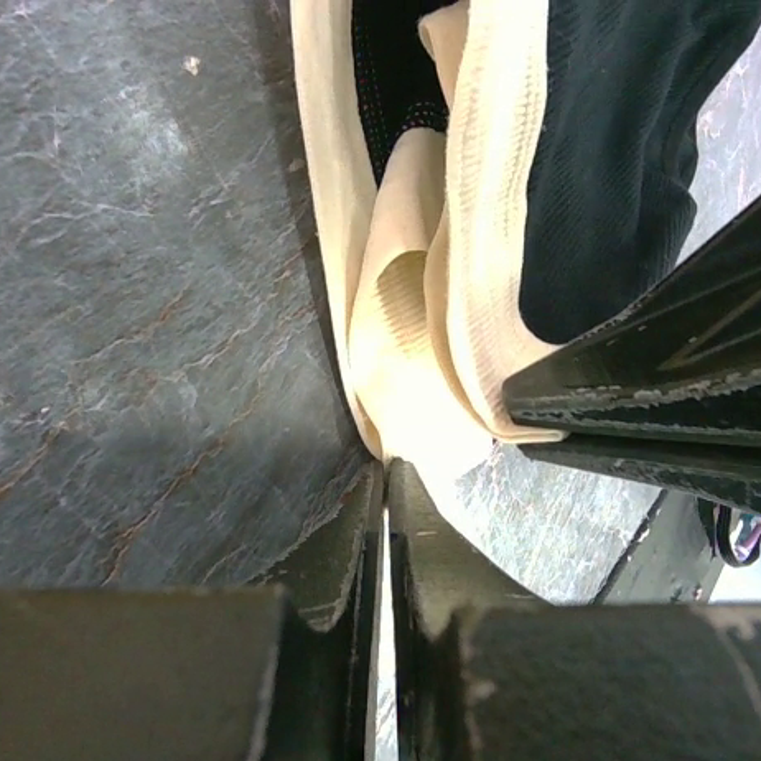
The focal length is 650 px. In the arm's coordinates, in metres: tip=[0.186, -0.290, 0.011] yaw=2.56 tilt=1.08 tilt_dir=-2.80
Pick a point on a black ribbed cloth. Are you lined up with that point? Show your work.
Black ribbed cloth: at (634, 65)
Spot straight below the gripper: (385, 478)
Error right in the picture ≈ 0.116 m
Error up in the picture ≈ 0.123 m
Picture right, in the arm's axes = (cos(yaw), sin(yaw)) = (cos(2.56), sin(2.56)) = (-0.836, 0.549)
Picture up, in the arm's axes = (-sin(yaw), cos(yaw)) = (-0.549, -0.836)
Move = error right * picture right + error up * picture up = 0.116 * (-0.836, 0.549) + 0.123 * (-0.549, -0.836) = (-0.165, -0.039) m
New position = tip + move = (0.186, -0.290) + (-0.165, -0.039) = (0.021, -0.329) m
Distance to move = sqrt((-0.165)^2 + (-0.039)^2) = 0.170 m
Lined up (within 0.02 m)? 0.170 >= 0.02, so no
